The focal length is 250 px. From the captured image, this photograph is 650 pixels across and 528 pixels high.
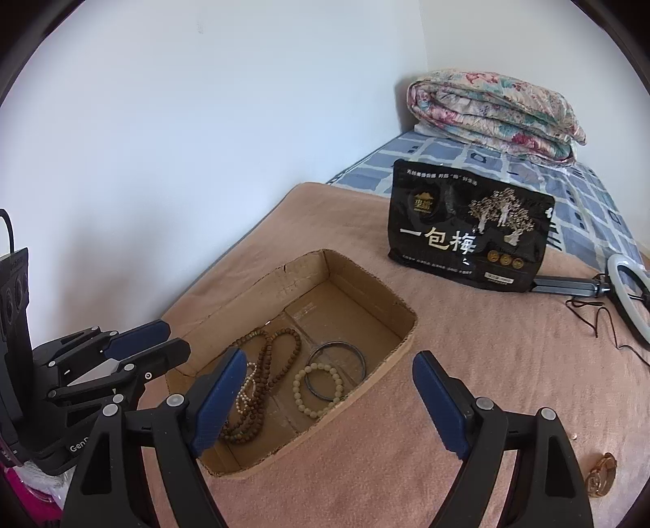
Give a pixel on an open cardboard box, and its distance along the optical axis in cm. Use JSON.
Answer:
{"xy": [365, 293], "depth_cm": 31.1}

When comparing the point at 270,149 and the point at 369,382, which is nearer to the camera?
the point at 369,382

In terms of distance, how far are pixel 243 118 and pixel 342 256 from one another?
13.66 inches

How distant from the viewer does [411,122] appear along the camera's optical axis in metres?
0.960

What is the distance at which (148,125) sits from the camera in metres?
0.258

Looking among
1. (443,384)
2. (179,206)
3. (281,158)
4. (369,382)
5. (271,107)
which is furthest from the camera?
(281,158)

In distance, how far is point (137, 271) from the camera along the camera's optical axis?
0.340 m

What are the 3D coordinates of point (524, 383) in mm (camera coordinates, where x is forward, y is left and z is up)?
(213, -239, -122)

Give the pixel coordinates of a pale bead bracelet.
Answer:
(300, 401)

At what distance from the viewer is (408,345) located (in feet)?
0.821

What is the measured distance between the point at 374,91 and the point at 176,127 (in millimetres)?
675

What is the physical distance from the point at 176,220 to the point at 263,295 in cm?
22.6

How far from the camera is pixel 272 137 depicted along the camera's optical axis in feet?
1.523

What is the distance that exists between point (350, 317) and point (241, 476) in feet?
0.752

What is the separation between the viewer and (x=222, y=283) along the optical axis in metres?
0.409

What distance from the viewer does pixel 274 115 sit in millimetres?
438

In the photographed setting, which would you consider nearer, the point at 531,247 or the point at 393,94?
the point at 531,247

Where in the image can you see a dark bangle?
(358, 353)

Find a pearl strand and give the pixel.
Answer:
[245,390]

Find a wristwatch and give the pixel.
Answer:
[601,473]

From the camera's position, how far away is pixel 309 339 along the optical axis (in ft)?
1.007

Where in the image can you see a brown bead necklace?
[280,358]

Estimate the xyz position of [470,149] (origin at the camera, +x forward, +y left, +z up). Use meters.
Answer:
(0.714, -0.529, 0.487)
